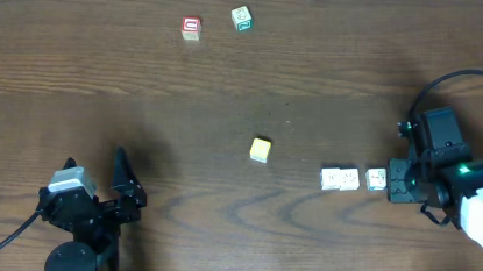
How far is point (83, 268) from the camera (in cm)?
58.7
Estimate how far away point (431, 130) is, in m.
0.67
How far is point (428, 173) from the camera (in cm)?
69.5
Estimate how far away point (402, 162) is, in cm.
78.3
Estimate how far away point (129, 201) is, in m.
0.73
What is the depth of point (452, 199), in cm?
60.7
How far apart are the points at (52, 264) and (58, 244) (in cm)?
2.2
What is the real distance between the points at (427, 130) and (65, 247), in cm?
45.7
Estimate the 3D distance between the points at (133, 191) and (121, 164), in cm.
4.0
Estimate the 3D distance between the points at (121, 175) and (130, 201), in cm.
4.8
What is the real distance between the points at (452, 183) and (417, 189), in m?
0.14
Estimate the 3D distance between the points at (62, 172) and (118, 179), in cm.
9.2
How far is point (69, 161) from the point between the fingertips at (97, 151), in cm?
3.9
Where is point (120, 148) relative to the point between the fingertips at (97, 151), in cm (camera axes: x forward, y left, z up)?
-1.5, -3.7, 0.6
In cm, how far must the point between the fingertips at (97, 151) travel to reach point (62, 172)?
5.5
